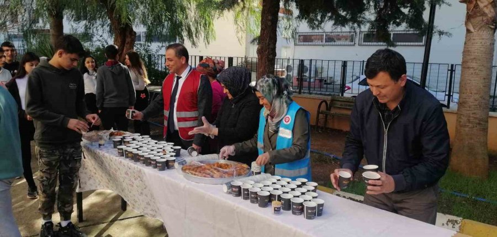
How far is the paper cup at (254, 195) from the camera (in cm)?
199.2
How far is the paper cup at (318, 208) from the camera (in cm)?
186.3
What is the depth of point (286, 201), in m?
1.906
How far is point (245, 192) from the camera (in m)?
2.051
